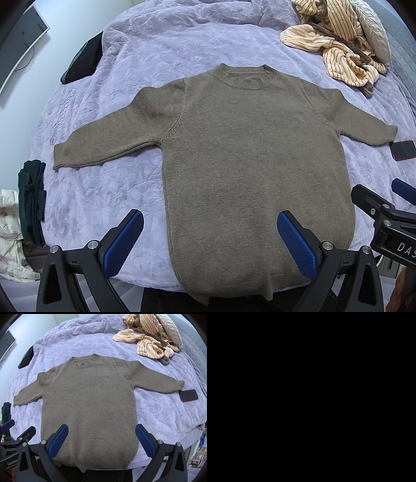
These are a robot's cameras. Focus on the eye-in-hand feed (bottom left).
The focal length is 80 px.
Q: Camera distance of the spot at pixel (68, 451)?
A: around 23.9 cm
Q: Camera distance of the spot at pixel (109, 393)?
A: around 31.4 cm
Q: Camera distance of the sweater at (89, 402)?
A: around 30.7 cm
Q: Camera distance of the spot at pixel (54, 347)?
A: around 44.9 cm
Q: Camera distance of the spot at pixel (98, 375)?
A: around 34.6 cm
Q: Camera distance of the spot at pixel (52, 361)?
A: around 39.6 cm
